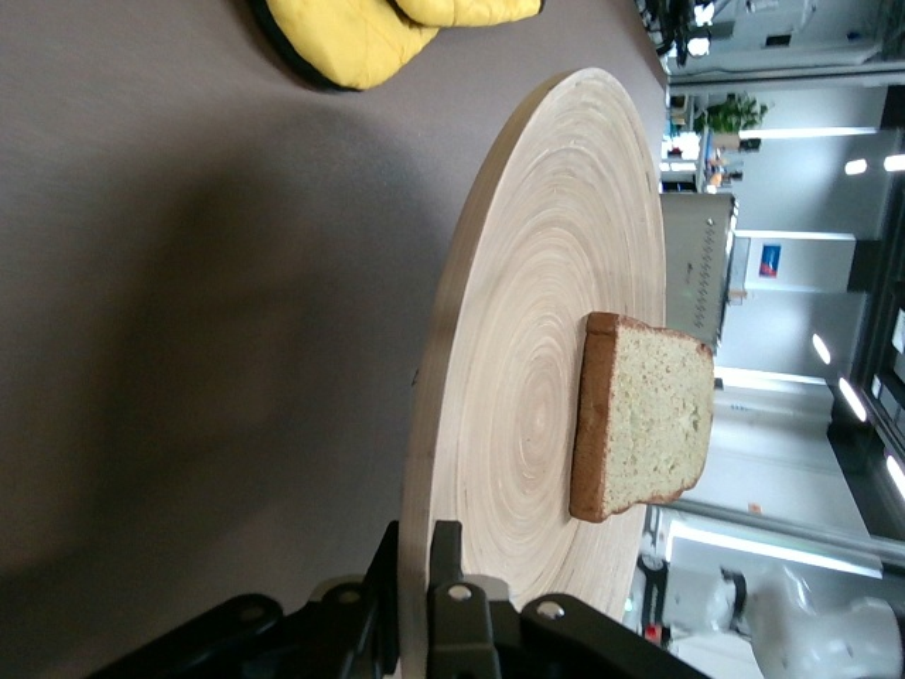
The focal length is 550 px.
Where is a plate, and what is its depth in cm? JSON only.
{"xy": [530, 326], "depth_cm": 23.3}
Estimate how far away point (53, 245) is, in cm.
13.7
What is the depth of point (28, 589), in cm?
14.1
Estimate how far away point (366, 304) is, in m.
0.269
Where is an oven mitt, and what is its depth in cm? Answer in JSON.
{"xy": [383, 21], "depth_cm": 22.4}
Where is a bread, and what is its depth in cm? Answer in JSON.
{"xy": [644, 416], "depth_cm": 31.1}
